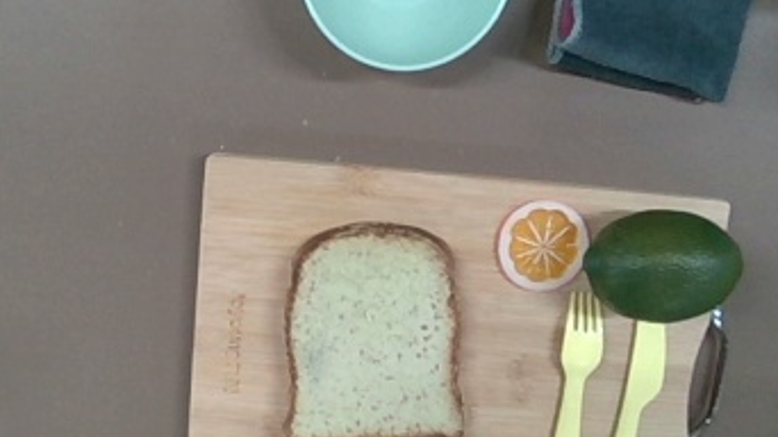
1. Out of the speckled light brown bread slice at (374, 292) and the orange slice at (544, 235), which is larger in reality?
The speckled light brown bread slice.
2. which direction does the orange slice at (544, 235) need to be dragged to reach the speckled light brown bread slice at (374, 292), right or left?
Left.
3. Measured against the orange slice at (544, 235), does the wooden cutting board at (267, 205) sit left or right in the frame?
Left.
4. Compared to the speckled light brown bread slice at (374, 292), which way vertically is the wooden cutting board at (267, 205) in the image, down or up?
Up.
